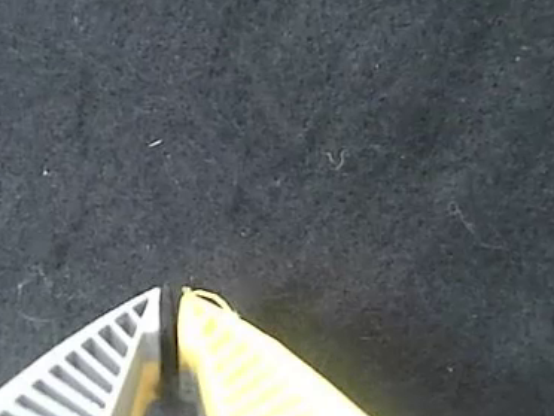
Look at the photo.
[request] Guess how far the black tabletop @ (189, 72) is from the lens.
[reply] Roughly 15.1 centimeters.
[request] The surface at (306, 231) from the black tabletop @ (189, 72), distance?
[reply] Roughly 4.4 centimeters.
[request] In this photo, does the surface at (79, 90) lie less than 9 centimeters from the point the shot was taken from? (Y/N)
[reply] N.
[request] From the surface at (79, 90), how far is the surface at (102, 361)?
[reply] Roughly 7.1 centimeters.
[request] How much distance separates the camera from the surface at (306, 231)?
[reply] Roughly 14.3 centimeters.
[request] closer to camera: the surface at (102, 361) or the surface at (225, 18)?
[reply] The surface at (102, 361).
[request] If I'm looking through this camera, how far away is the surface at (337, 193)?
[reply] Roughly 14.4 centimeters.
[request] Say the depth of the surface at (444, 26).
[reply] Roughly 14.7 centimeters.
